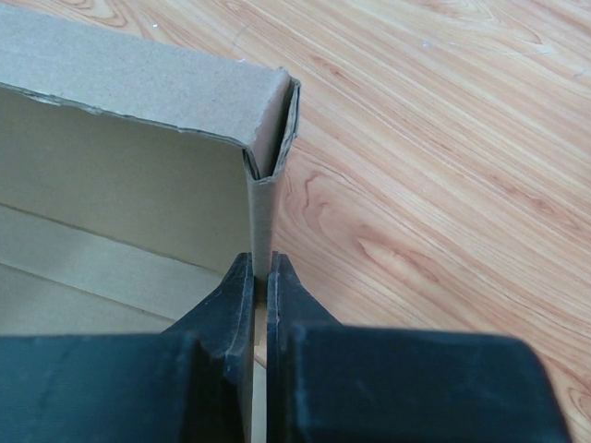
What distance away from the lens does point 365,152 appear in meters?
0.241

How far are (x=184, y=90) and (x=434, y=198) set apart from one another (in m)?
0.181

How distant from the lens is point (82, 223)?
0.197 meters

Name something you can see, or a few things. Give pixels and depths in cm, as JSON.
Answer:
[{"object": "box", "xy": [84, 185], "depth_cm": 15.9}]

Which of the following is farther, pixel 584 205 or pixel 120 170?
pixel 584 205

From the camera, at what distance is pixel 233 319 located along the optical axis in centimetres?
8.6

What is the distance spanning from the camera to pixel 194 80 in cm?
9.0

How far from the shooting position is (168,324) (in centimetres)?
19.4

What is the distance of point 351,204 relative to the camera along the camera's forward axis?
0.228 meters

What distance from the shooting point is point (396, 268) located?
0.716ft

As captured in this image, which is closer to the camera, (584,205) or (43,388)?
(43,388)

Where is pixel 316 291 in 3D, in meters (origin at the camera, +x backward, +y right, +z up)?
(-0.209, 0.010, -0.036)

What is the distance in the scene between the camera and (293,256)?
214 millimetres

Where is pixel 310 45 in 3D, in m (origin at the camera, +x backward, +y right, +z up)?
(-0.265, 0.010, 0.117)

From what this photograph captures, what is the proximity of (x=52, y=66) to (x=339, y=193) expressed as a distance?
0.165m

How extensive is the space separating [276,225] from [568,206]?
6.71 inches

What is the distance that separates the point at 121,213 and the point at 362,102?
0.161m

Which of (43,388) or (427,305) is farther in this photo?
(427,305)
